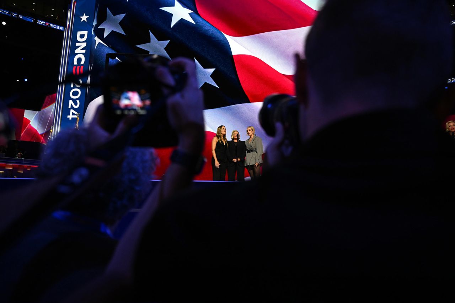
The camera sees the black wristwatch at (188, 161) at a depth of 71.6 cm.
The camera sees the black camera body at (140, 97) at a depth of 70.2 cm.
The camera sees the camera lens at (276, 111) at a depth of 89.5 cm.
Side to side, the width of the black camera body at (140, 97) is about 15.1 cm.
